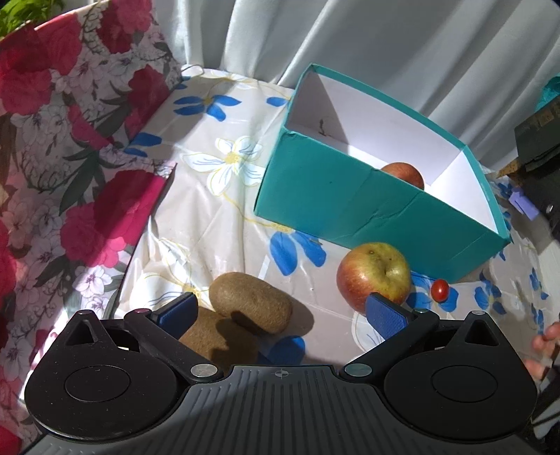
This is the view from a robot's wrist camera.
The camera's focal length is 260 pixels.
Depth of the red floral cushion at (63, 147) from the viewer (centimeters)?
approximately 19.6 centimeters
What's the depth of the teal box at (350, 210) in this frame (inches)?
approximately 9.3 inches
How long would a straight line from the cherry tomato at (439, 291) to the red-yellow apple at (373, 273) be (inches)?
approximately 5.4 inches
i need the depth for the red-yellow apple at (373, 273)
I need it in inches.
approximately 8.2 inches
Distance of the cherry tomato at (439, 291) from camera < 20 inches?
yes
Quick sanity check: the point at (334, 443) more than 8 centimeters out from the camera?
no
